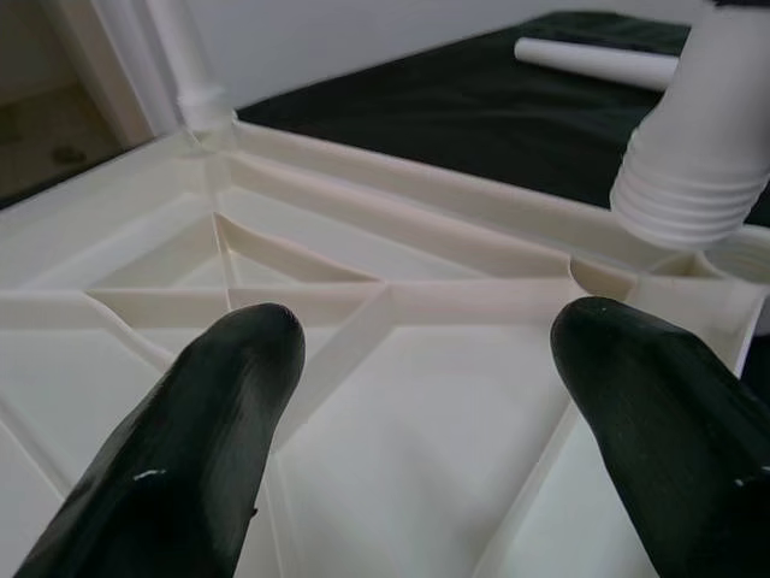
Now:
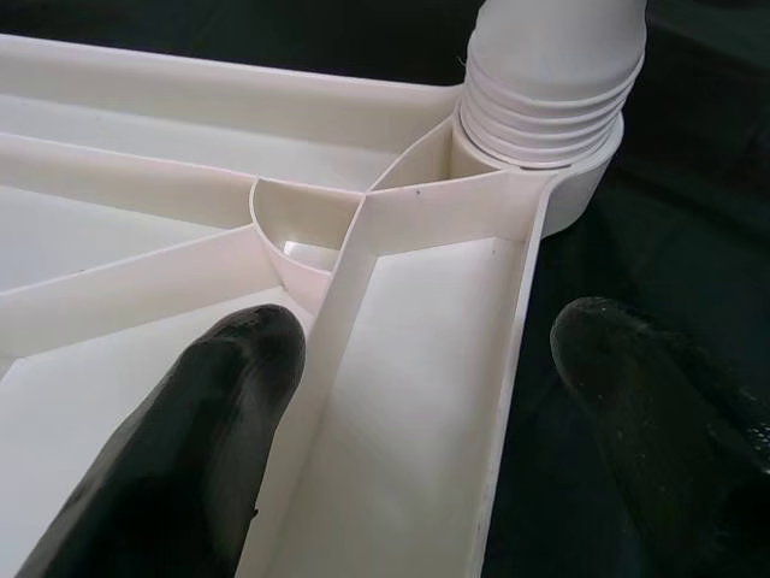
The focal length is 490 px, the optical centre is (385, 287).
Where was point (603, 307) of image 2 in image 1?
on the gripper
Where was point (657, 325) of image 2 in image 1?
on the gripper
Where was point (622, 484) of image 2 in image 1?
on the gripper
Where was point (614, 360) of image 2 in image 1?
on the gripper
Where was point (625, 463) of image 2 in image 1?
on the gripper
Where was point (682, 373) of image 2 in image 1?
on the gripper
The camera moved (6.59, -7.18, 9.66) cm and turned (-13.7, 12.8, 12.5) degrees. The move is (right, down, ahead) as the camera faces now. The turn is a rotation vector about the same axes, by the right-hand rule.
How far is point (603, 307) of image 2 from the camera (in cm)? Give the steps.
Same point in image 1: it moves with the camera, so can't triangulate
Depth ~ 8.8 cm
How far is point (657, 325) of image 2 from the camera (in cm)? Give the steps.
Same point in image 1: it moves with the camera, so can't triangulate
Depth ~ 7.8 cm
